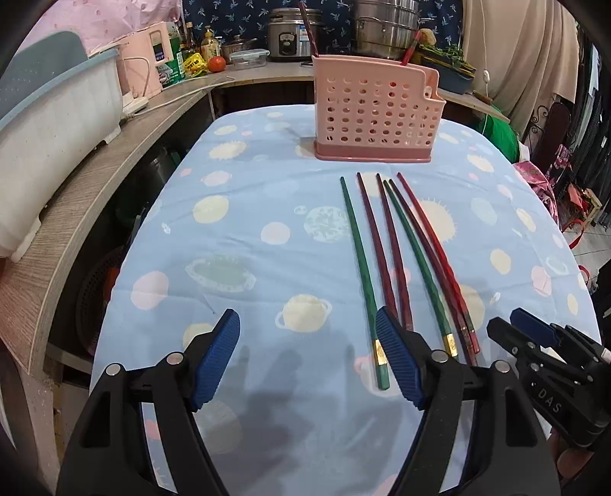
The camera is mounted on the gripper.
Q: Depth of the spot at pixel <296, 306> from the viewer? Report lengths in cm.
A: 18.6 centimetres.
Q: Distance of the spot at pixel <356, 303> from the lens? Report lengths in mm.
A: 187 millimetres.
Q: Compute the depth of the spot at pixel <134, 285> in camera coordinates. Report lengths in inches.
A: 7.7 inches.
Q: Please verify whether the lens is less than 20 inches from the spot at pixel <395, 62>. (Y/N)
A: Y.
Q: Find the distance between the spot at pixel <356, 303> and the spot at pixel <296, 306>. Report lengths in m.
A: 0.050 metres.
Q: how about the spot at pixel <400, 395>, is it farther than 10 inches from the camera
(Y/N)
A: N.
